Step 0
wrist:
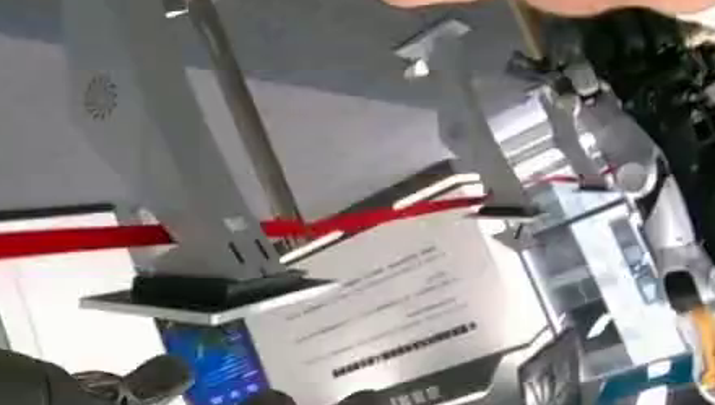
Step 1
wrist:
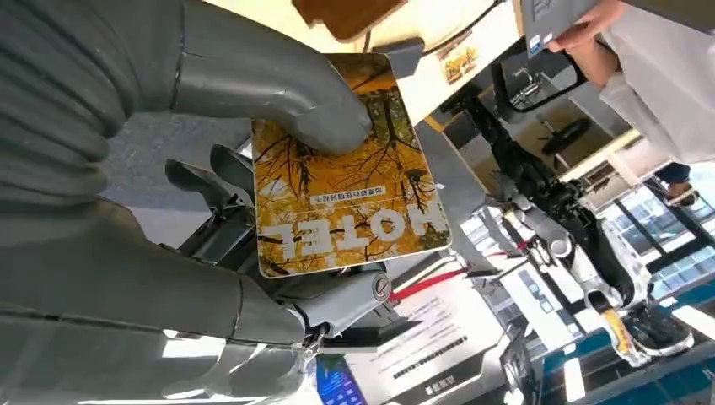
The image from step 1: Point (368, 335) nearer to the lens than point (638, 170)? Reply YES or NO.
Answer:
YES
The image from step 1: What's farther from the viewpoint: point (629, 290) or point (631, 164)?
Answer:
point (631, 164)
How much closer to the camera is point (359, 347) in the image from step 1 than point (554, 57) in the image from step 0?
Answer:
0.69 metres
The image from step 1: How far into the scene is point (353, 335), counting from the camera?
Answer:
1.25 metres
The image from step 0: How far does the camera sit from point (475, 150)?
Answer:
3.47 metres
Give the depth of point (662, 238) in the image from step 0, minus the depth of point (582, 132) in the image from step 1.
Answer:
-0.75 metres
